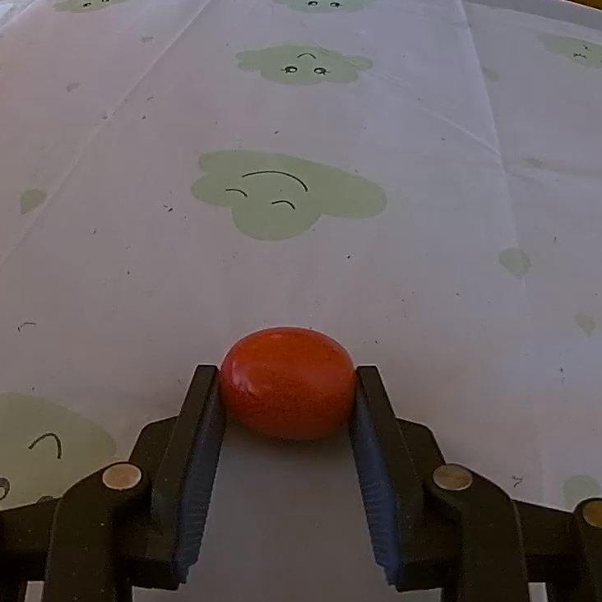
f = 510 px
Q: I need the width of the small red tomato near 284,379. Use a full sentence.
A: The breadth of the small red tomato near 284,379 is about 3.0 centimetres.
